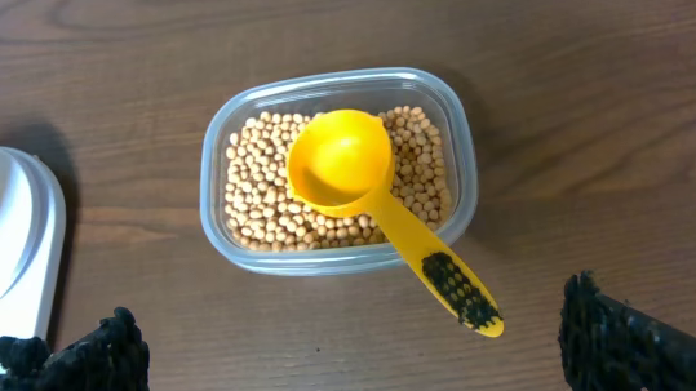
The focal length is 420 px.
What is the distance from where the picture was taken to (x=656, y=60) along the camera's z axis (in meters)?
0.32

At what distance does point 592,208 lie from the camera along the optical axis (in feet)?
0.95

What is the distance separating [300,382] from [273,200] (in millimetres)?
123

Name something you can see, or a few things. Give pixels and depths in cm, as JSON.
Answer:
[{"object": "bright yellow scoop", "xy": [373, 204], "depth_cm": 22.7}]

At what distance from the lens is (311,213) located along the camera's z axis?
0.833ft

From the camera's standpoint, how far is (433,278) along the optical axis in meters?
0.21

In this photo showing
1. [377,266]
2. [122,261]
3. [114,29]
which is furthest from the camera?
[114,29]

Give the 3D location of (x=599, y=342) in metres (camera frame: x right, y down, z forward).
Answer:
(0.045, 0.026, 0.076)

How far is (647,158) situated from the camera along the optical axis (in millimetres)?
295

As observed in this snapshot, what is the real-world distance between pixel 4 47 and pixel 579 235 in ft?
1.79

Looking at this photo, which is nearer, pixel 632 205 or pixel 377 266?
pixel 377 266

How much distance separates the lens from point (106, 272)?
319 mm

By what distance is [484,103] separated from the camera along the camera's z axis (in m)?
0.32

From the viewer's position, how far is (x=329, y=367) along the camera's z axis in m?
0.28

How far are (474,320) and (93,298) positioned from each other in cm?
28.0

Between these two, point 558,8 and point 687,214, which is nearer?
point 687,214

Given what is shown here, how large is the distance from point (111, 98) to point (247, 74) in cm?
12.8

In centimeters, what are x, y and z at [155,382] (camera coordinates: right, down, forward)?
(-13.5, 13.1, 29.0)
